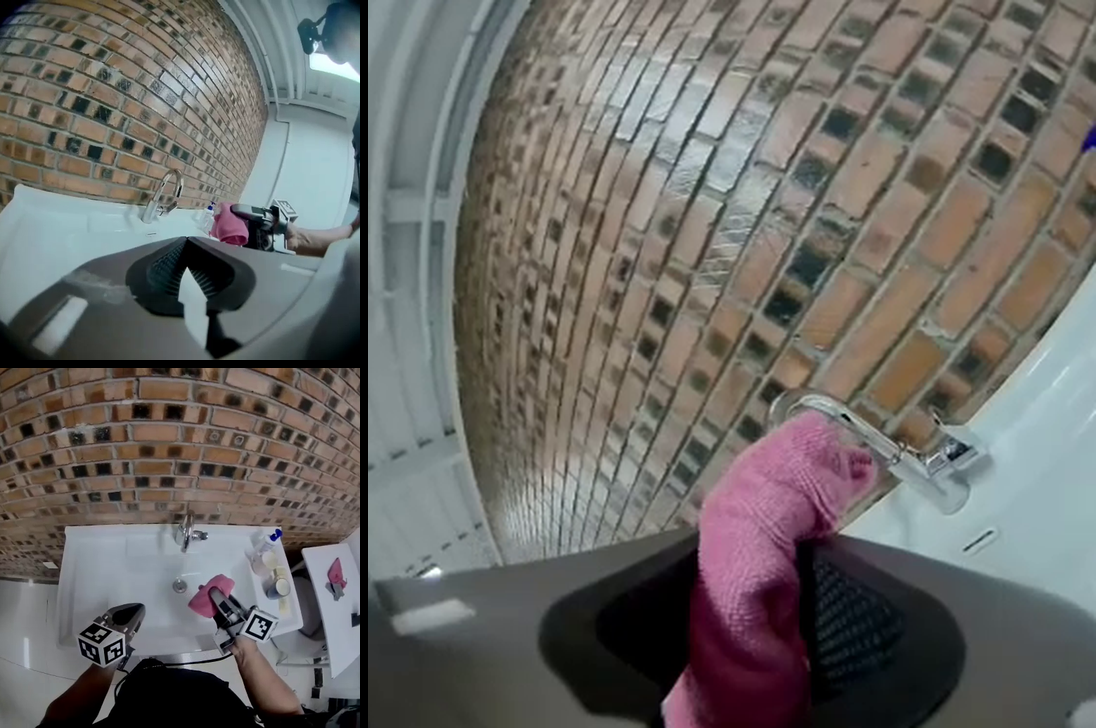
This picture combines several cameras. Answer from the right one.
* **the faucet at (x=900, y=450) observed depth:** 29.9cm
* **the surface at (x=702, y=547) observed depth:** 8.4cm
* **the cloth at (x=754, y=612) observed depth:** 7.0cm
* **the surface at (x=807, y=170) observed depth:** 34.3cm
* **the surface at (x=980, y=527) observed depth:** 23.0cm
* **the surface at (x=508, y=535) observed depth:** 172.9cm
